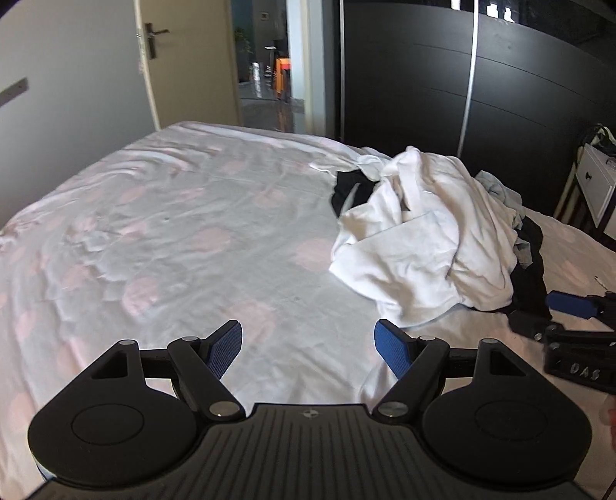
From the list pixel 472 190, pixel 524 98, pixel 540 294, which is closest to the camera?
pixel 540 294

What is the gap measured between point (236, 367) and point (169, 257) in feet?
0.780

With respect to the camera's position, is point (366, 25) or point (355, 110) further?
point (355, 110)

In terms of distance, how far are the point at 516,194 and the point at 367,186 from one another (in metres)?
0.359

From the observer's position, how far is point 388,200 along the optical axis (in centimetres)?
43.1

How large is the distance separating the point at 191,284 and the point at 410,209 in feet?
1.157

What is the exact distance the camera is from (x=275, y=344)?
32.1cm

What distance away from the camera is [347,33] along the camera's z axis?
129.3cm

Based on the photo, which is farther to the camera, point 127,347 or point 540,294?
point 540,294

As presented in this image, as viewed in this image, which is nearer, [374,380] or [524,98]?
[374,380]

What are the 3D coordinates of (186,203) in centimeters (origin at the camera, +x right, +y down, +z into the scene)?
(-25.4, -11.3, 55.3)

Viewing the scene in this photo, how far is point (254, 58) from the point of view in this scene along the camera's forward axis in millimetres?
4264

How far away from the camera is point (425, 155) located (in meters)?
0.460

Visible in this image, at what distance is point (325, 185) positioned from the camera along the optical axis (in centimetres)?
59.0

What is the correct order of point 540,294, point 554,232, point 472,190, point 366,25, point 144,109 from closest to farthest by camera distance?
point 540,294 < point 472,190 < point 554,232 < point 366,25 < point 144,109

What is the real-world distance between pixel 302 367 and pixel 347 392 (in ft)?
0.188

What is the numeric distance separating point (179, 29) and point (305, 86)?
0.975m

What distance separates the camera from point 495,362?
7.9cm

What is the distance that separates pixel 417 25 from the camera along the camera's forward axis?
3.425 feet

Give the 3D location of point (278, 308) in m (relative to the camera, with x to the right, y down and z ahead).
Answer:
(-0.039, 0.065, 0.362)

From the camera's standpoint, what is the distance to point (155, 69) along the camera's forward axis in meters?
1.317

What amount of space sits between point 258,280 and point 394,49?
152.6 centimetres

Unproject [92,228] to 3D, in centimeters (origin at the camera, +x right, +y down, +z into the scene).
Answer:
(-48.9, -6.5, 51.2)
